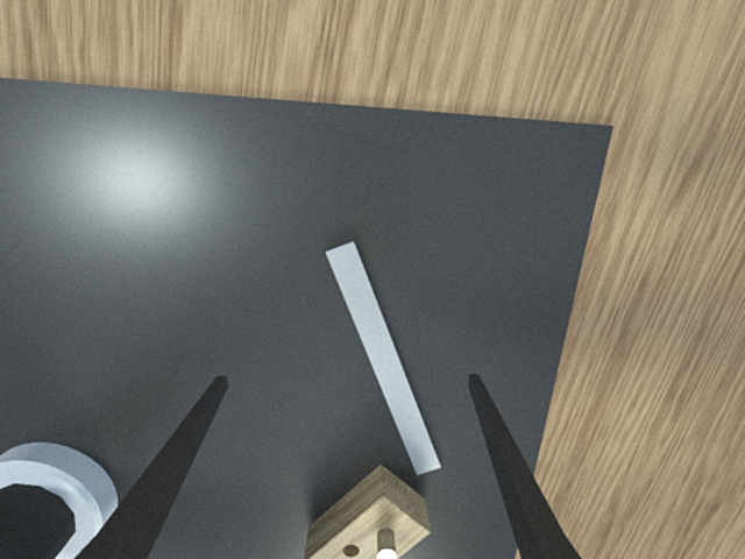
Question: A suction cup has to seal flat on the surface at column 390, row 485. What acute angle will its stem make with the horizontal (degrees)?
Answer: 0

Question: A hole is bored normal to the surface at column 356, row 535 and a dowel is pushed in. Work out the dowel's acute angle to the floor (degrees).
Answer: 90

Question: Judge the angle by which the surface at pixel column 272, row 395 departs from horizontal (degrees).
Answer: 0

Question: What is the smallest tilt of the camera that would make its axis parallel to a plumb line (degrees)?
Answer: 16

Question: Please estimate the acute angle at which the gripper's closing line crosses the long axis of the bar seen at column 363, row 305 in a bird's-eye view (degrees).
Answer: 70

